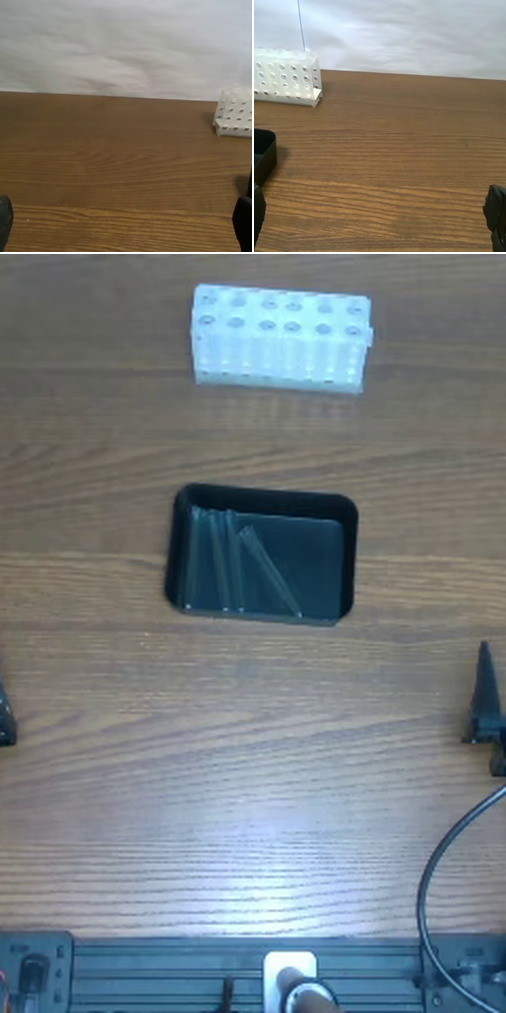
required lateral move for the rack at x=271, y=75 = left
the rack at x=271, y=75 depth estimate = 43.1 centimetres
